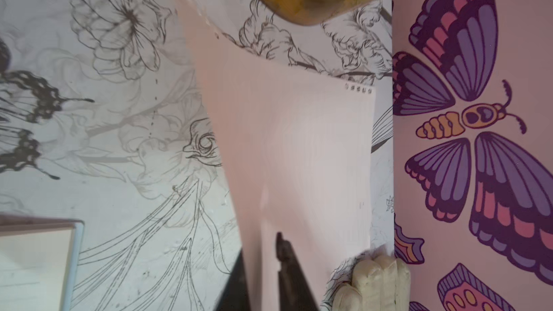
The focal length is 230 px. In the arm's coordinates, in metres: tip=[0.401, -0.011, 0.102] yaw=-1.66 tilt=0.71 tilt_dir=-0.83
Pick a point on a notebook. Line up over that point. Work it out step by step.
Notebook: at (11, 264)
Spot straight below the gripper: (208, 201)
Error right in the picture ≈ -0.108 m
Error up in the picture ≈ -0.019 m
Picture right, in the arm's axes = (cos(yaw), sin(yaw)) = (cos(-1.66), sin(-1.66)) = (-0.089, -0.996)
Picture up, in the arm's axes = (-sin(yaw), cos(yaw)) = (0.996, -0.089)
Move = error right × picture right + error up × picture up = -0.108 × (-0.089, -0.996) + (-0.019) × (0.996, -0.089) = (-0.009, 0.109) m
Target = tip + move = (0.401, -0.011) + (-0.009, 0.109) = (0.392, 0.098) m
Length of the move = √((-0.009)² + 0.109²) = 0.109 m
Lined up to begin with (within 0.02 m)? 0.109 ≥ 0.02, so no
